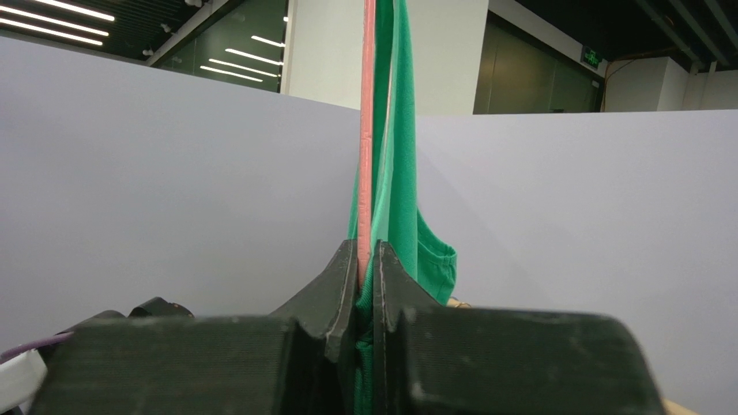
Give me the depth of the surface at <141, 175>. In inches, please. Leave out the unit.

30.8

From where this photo was taken, how far away is the surface at <334, 133>? In inches, please. Leave out the unit.

40.7

Along the viewing direction, how far away is the surface at <29, 140>? In inches, please. Leave out the unit.

26.7

depth from camera for the surface at <495, 98>
In inches, please. Leave out the unit.

142.8

